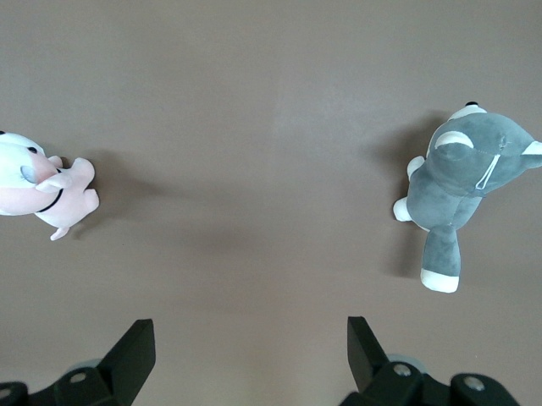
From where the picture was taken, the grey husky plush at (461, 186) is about 43.2 cm away.
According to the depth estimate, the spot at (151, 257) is 59.7 cm from the camera.
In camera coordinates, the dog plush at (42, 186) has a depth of 43.3 cm.
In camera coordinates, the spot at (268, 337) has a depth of 61.4 cm.
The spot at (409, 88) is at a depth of 53.1 cm.
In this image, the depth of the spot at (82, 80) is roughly 55.0 cm.
